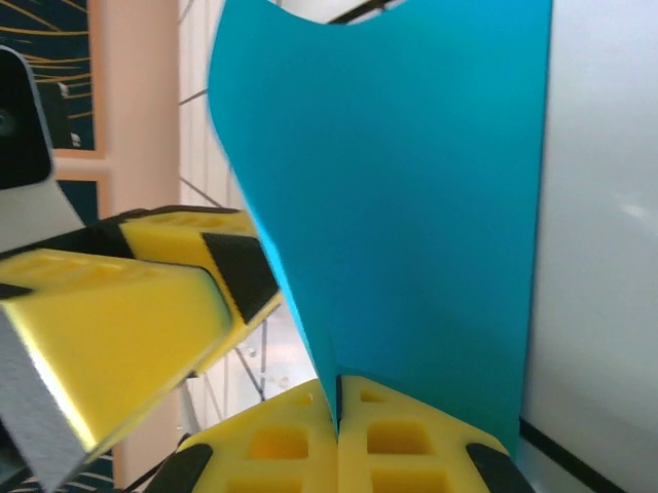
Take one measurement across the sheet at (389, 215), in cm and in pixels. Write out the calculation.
True span ~ 5.8 cm
Opposite edges: (247, 205), (535, 226)
Span in the image = sqrt((535 - 247)**2 + (226 - 205)**2) = 289 px
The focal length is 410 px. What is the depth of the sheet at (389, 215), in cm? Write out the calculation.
Distance = focal length * true span / span in the image = 410 * 5.8 / 289 = 8.2 cm
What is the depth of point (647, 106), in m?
0.062
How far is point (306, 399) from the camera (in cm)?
8.0
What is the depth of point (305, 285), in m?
0.084
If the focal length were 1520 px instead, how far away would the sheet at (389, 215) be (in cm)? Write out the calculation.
Distance = focal length * true span / span in the image = 1520 * 5.8 / 289 = 30.5 cm
